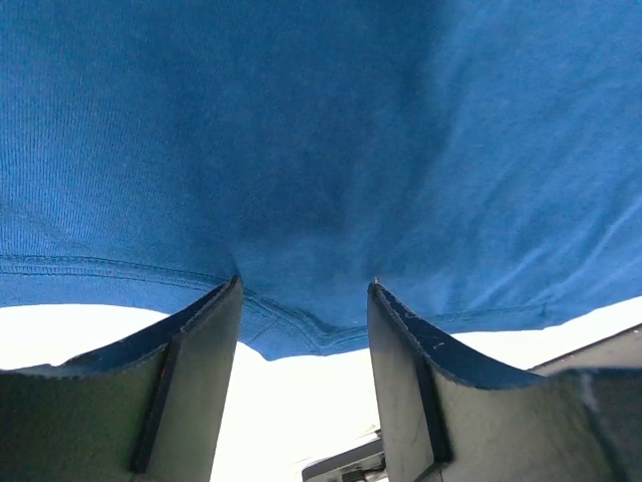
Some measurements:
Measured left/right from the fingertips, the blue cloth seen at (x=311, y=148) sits 3mm right.
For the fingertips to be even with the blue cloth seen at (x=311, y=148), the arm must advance 19mm.
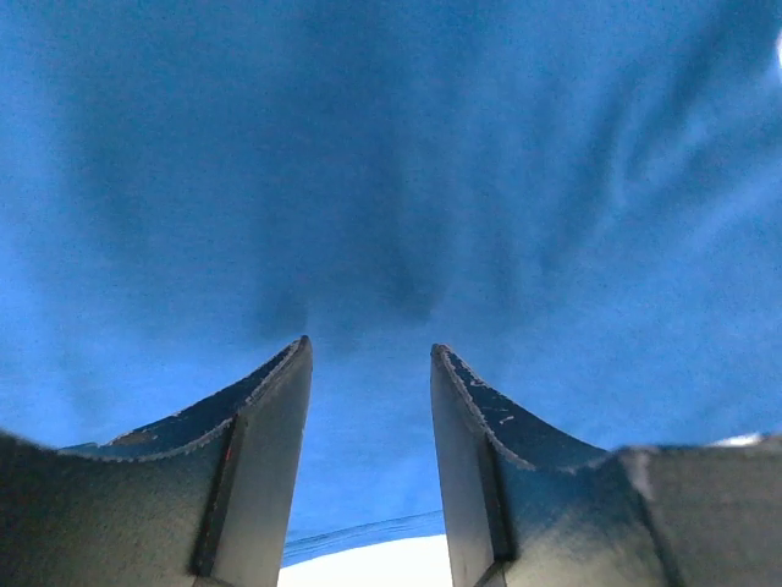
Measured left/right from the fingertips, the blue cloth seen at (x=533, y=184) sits 49mm right.
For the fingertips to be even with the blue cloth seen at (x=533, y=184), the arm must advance 36mm.
